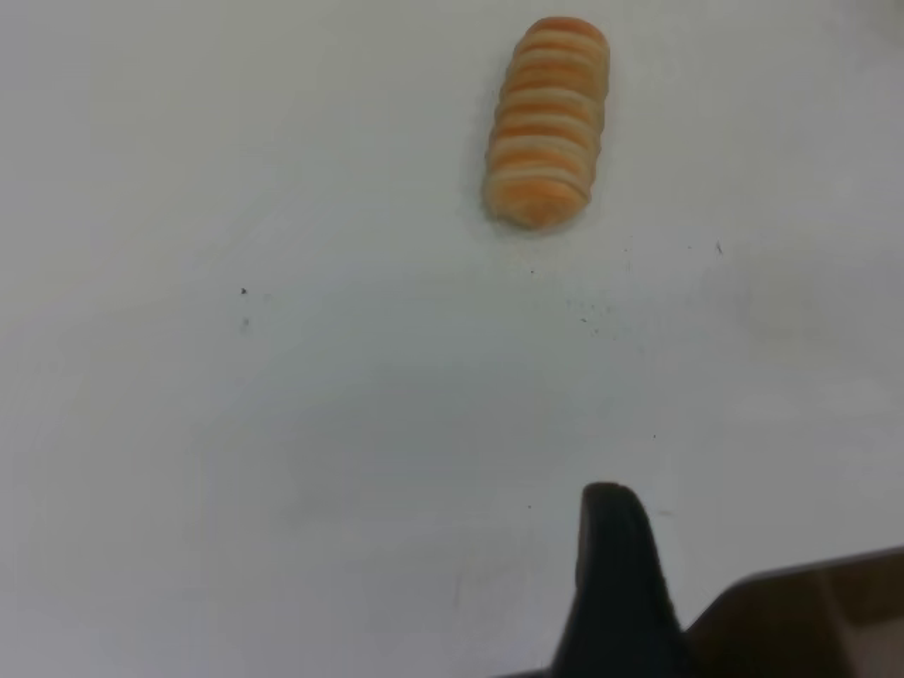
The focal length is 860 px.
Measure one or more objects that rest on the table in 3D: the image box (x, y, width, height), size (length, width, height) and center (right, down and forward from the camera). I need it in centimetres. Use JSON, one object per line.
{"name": "brown bread roll", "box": [484, 17, 125, 212], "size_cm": [13.8, 6.2, 3.8], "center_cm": [5.7, -12.5, 51.6]}

